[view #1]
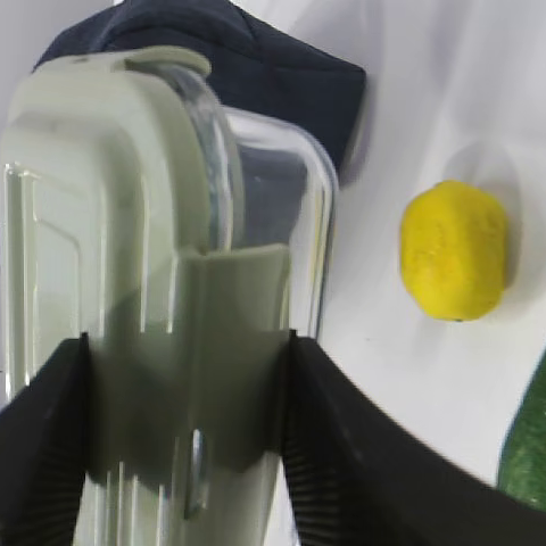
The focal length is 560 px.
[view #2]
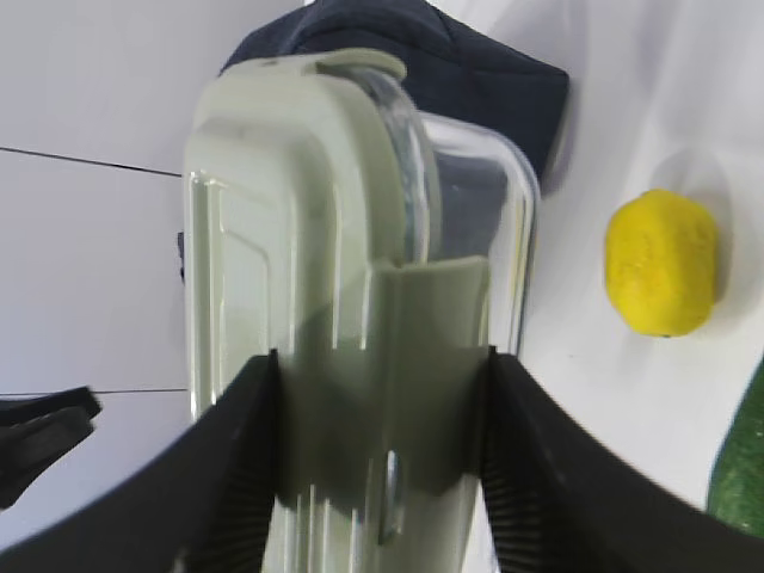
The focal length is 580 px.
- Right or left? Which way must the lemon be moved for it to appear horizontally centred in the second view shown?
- left
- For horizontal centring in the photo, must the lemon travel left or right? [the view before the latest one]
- left
